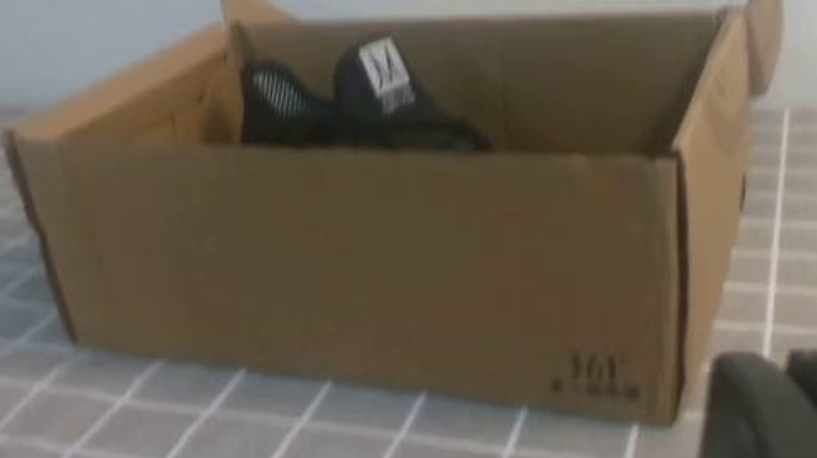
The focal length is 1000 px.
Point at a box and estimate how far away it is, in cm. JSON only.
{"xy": [545, 271], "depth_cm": 40.1}
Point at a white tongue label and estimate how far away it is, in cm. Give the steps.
Position in the image: (382, 63)
Edge pixels: (374, 42), (400, 105)
Span in the image = √((400 − 374)² + (105 − 42)²) = 68 px
Physical span ≈ 3.7 cm
Distance = focal length × physical span / span in the image = 1000 × 3.7 / 68 = 54.4 cm
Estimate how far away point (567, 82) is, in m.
0.585
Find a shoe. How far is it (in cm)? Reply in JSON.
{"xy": [387, 108], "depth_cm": 54.5}
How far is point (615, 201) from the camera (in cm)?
37.4
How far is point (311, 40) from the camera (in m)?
0.636
